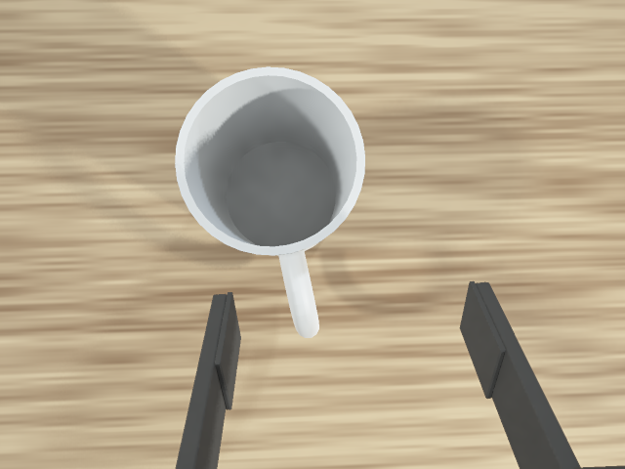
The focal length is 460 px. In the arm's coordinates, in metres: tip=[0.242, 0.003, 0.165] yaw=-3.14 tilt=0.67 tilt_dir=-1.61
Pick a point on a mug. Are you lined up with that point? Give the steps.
Mug: pixel (271, 170)
Spot straight below the gripper: (327, 286)
Offset right in the image ~ -0.028 m
Offset up in the image ~ 0.065 m
Image right, in the arm's axes = (cos(yaw), sin(yaw)) = (cos(-3.14), sin(-3.14)) = (-1.000, -0.002)
Image up, in the arm's axes = (-sin(yaw), cos(yaw)) = (0.002, -1.000)
Move = offset right * image right + offset up * image up = -0.028 * (-1.000, -0.002) + 0.065 * (0.002, -1.000) = (0.028, -0.065) m
Target = tip + move = (0.242, 0.003) + (0.028, -0.065) = (0.270, -0.062) m
Length of the move = sqrt(0.028**2 + (-0.065)**2) = 0.071 m
Lined up (within 0.02 m)? 0.071 >= 0.02, so no
